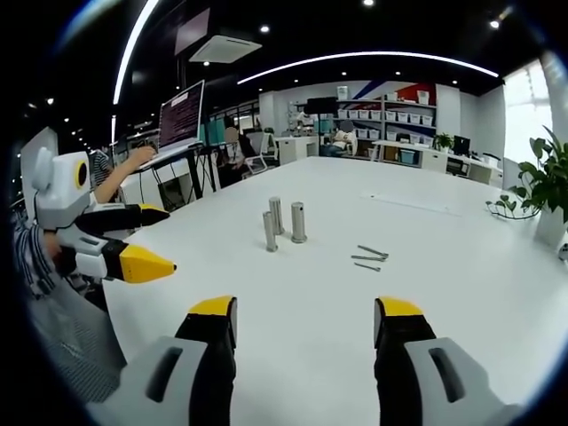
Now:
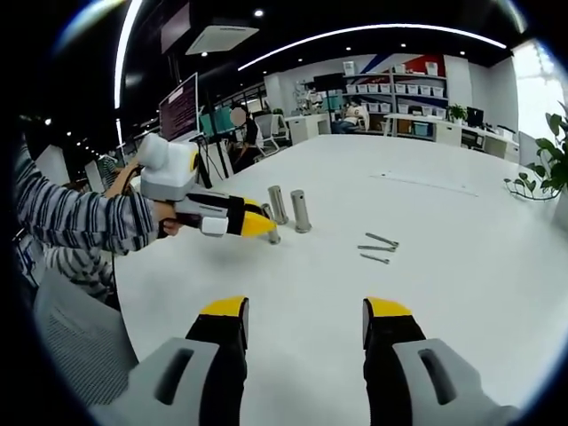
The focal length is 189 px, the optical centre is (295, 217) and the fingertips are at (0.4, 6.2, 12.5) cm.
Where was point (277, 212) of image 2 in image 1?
[275, 223]
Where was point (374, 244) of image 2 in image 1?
[365, 255]
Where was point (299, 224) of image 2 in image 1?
[295, 235]
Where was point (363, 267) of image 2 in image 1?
[357, 275]
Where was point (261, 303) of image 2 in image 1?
[256, 305]
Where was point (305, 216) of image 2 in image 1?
[302, 227]
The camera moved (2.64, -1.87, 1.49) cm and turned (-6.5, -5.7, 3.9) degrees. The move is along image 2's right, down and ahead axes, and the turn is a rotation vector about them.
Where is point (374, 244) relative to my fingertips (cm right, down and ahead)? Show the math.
Match in image 1: (365, 255)
Lens distortion: small
Without the rotation = (365, 255) rotated by (6.5, 5.7, -3.9) degrees = (388, 229)
Parallax in y = 229 - 244 = -15 px
Pixels from centre = 229 - 217 = 12 px
Depth = (focal length * move down - pixels from centre * move ahead) / parallax = (189 * (-1.87) - 12 * 1.49) / (-15) = (-353.43 - 17.88) / (-15) = -371.31 / (-15) = 24.8 cm
Right of the camera ≈ 11.1 cm
Down from the camera ≈ 3.8 cm
Offset = (right, down, depth) - fingertips = (11.1, 3.8, 24.8) - (0.4, 6.2, 12.5) = (10.7, -2.4, 12.3) cm
Between the fingers? no
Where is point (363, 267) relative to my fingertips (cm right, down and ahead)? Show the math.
Match in image 1: (357, 275)
Lens distortion: small
Without the rotation = (357, 275) rotated by (6.5, 5.7, -3.9) degrees = (380, 249)
Parallax in y = 249 - 267 = -18 px
Pixels from centre = 249 - 217 = 32 px
Depth = (focal length * move down - pixels from centre * move ahead) / parallax = (189 * (-1.87) - 32 * 1.49) / (-18) = (-353.43 - 47.68) / (-18) = -401.11 / (-18) = 22.3 cm
Right of the camera ≈ 8.7 cm
Down from the camera ≈ 6.4 cm
Offset = (right, down, depth) - fingertips = (8.7, 6.4, 22.3) - (0.4, 6.2, 12.5) = (8.3, 0.2, 9.8) cm
Between the fingers? no
